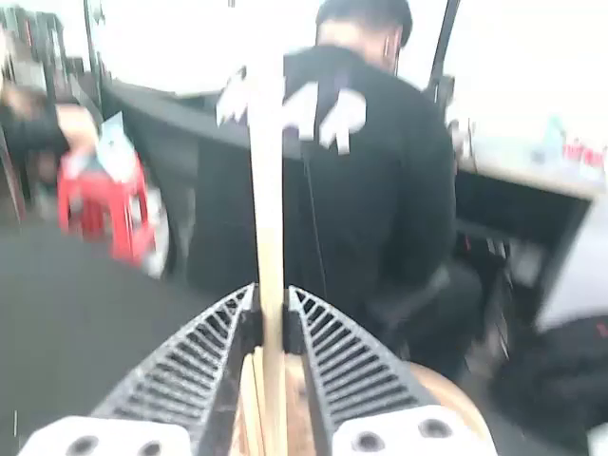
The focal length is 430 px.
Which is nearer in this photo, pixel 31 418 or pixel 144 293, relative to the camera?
pixel 31 418

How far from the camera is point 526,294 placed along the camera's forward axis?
1607 millimetres

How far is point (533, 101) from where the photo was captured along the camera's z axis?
1525mm

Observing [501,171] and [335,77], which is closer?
[335,77]

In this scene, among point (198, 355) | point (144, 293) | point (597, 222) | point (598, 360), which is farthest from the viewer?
point (597, 222)

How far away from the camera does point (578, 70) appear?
1430 mm

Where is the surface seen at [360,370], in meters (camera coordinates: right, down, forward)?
(0.013, 0.032, 0.093)

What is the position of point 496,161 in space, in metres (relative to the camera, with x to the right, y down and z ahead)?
(0.662, -0.201, 1.451)

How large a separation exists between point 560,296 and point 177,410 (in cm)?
173.4

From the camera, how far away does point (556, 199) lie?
1424mm

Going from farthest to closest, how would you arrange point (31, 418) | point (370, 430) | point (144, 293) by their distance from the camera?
1. point (144, 293)
2. point (31, 418)
3. point (370, 430)

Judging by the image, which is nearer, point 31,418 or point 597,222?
point 31,418

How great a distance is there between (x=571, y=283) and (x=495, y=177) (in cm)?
45.5

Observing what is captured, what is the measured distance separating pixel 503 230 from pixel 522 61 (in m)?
0.584

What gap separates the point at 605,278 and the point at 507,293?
318 millimetres

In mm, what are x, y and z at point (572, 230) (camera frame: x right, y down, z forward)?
(905, 27, 1432)

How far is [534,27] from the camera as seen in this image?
1.425 meters

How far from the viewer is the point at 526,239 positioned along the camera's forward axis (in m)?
1.526

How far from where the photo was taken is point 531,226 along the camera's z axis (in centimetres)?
149.9

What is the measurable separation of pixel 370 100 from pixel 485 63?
1136mm

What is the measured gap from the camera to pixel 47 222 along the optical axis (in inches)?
25.36

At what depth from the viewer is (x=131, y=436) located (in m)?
0.072

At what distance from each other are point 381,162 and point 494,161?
100.0 cm
